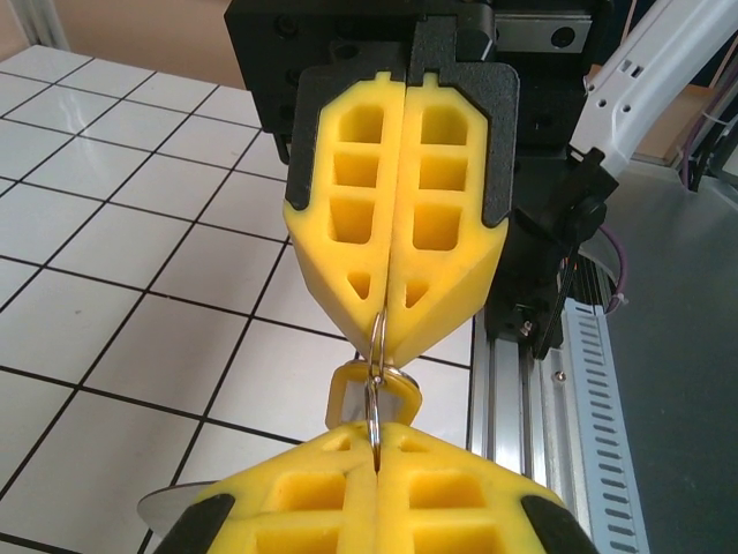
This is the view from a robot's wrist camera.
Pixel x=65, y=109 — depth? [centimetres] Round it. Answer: approximately 59 cm
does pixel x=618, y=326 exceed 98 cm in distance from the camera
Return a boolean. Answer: false
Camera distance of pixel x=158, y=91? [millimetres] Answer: approximately 647 mm
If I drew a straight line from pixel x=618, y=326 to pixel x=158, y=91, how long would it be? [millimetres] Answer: approximately 662 mm
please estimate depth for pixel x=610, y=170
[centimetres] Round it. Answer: approximately 36 cm
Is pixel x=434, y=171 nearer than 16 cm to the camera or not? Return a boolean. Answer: true
